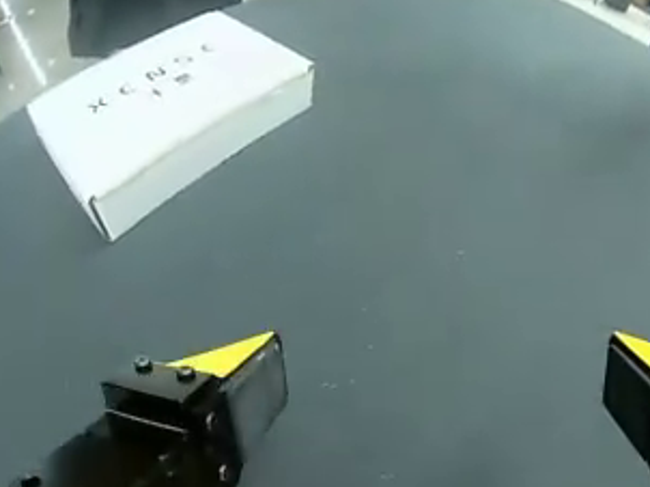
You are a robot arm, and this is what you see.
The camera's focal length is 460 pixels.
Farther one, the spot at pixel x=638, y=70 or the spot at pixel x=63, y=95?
The spot at pixel x=638, y=70.
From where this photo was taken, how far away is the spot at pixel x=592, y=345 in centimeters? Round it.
~24 centimetres.
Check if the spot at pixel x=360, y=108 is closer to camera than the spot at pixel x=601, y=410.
No.
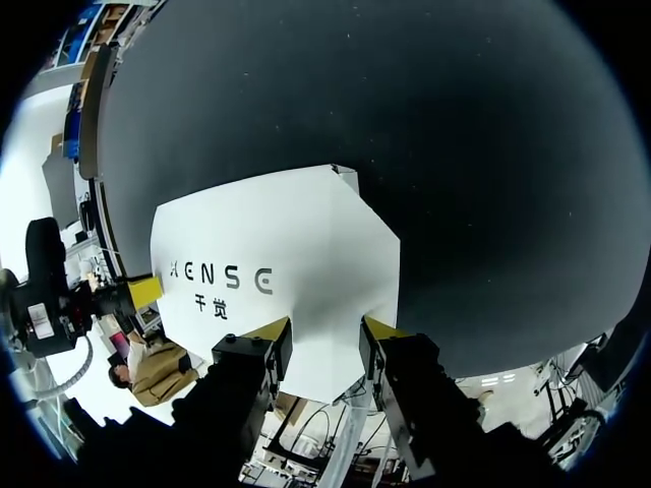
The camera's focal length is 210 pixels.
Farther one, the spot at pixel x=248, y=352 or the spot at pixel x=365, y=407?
The spot at pixel x=365, y=407.
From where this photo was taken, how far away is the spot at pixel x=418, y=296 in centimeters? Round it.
~15 centimetres.
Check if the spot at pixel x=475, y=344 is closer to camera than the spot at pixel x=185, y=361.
Yes.
